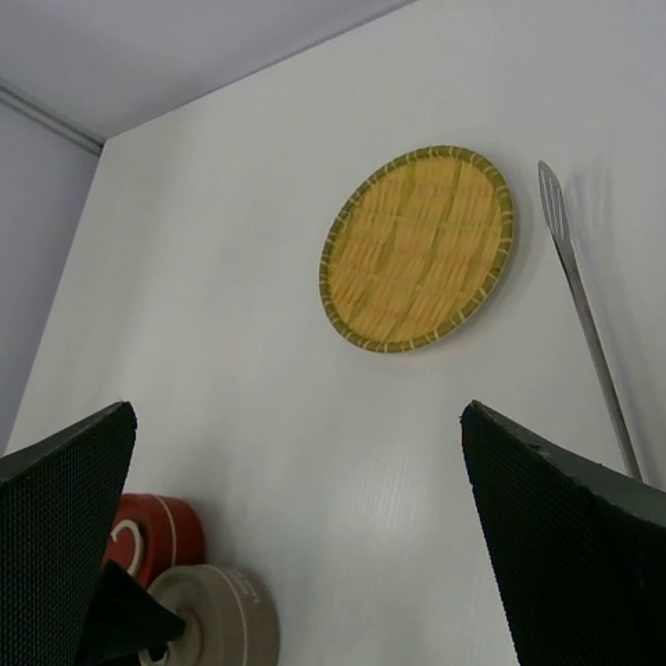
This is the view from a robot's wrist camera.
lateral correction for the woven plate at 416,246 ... right
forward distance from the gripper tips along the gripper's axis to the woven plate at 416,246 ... 26.5 cm
